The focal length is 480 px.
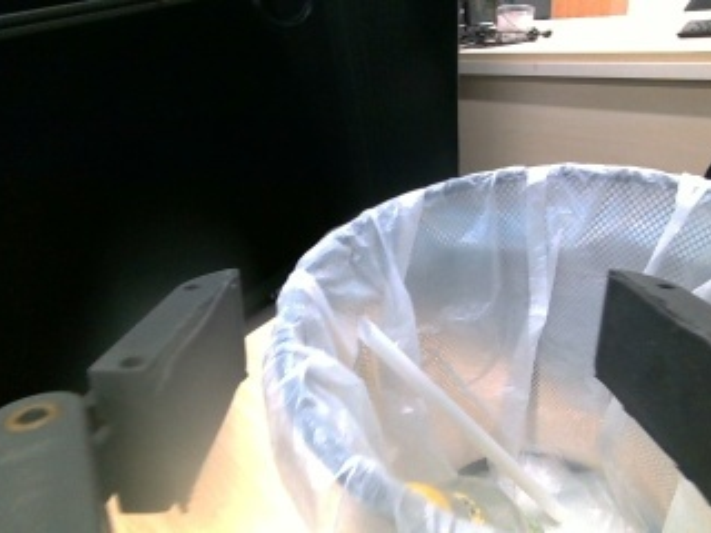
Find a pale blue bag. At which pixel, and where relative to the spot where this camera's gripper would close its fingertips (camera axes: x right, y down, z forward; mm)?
(301, 334), offset (-37, 22, 93)

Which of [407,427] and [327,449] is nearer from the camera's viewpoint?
[327,449]

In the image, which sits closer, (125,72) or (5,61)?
(5,61)

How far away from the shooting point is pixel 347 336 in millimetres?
258

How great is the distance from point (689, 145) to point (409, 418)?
1299mm

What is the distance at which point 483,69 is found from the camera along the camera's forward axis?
1563mm

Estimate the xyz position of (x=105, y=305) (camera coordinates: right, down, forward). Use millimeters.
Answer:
(-657, 103, 1299)

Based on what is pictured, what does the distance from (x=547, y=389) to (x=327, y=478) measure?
0.25 m

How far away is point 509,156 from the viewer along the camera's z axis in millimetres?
1638

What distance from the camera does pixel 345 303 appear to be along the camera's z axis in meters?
0.26

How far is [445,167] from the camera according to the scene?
4.583 feet

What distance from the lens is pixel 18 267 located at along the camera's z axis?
3.706 feet

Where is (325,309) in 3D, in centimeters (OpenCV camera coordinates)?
(-1.4, 2.1, 23.8)

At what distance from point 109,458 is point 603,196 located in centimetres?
28.1

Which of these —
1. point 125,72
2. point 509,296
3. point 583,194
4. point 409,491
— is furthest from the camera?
point 125,72

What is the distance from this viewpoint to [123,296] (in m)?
1.33

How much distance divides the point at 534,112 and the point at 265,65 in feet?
2.75

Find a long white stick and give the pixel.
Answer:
[452, 414]

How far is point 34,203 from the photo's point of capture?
1110mm
